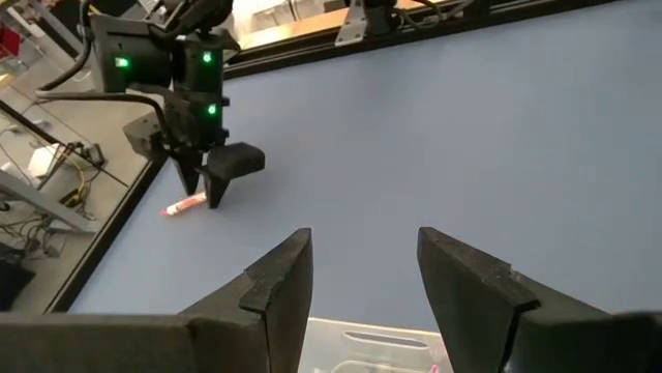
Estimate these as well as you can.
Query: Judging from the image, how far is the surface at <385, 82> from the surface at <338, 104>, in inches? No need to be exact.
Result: Around 3 in.
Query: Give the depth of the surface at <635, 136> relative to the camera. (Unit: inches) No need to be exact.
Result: Around 12 in.
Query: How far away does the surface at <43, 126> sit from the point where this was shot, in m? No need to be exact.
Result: Around 2.75 m.
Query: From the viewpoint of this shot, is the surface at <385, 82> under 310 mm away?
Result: No.
